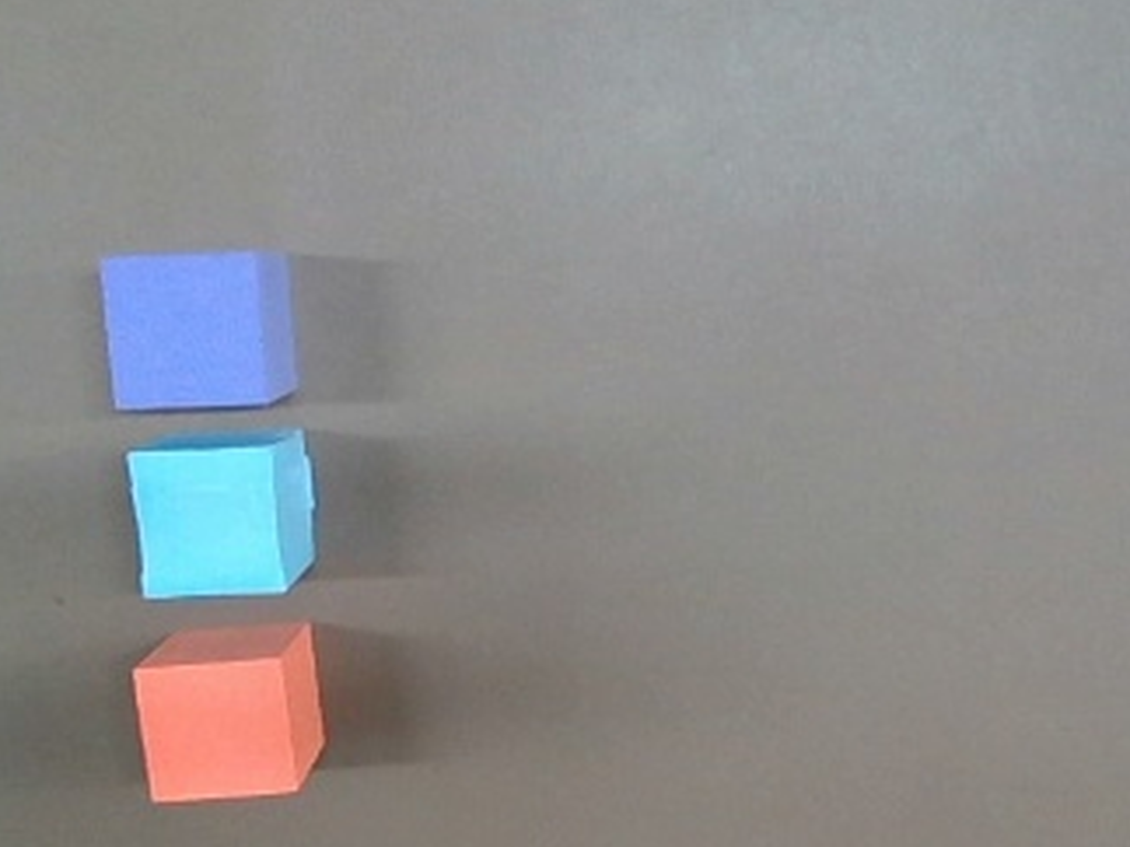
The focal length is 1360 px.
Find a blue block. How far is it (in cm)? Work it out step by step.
Location: (194, 320)
Edge pixels: (106, 330), (292, 330)
Apparent size = 292 - 106 = 186 px
Actual size ≈ 7.1 cm
Depth = focal length * actual size / apparent size = 1360 * 7.1 / 186 = 51.9 cm
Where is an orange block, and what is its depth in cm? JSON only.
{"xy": [225, 694], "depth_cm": 56.3}
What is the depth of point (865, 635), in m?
0.638
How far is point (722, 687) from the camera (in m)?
0.639
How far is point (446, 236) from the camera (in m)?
0.586
